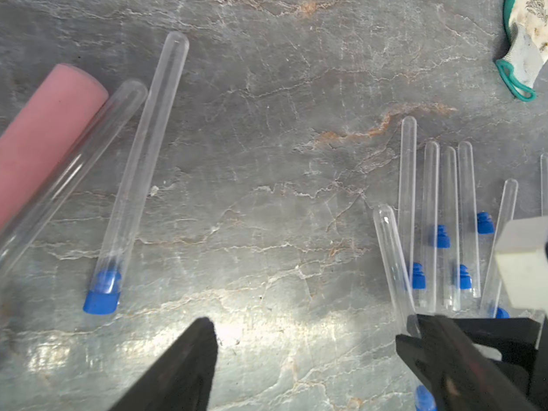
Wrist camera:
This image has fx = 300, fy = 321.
How far sideways must you move the gripper to be aligned with the test tube at (x=488, y=309)?

189 mm to the right

Is the blue stopper at (x=485, y=221) positioned to the left or right of the gripper in this frame?

Right

How deep is the test tube at (x=488, y=309) relative to the fingertips, in the gripper's pointing direction?

Around 160 mm

